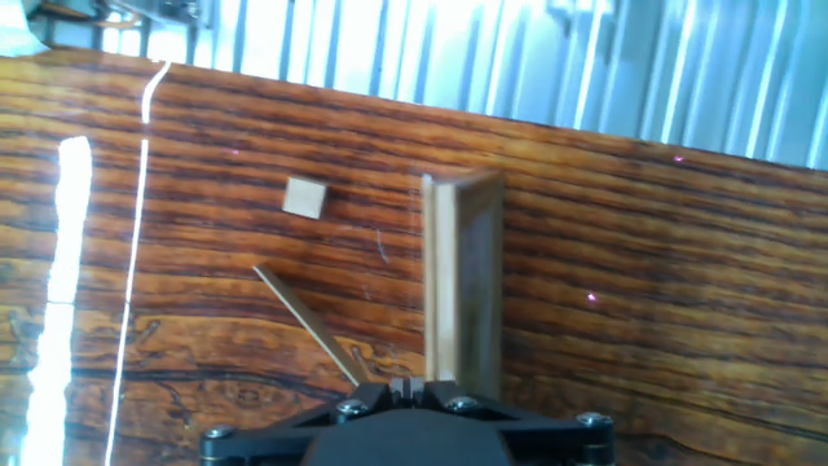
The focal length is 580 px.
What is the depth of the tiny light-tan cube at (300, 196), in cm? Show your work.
Physical size ≈ 3.1 cm
Edge pixels: (286, 193), (323, 201)
Size in the image = √((323 - 286)² + (201 - 193)²) = 38 px
Distance = focal length × physical size / size in the image = 580 × 3.1 / 38 = 47.3 cm
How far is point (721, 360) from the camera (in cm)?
55.0
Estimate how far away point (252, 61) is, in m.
0.51
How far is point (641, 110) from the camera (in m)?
0.52
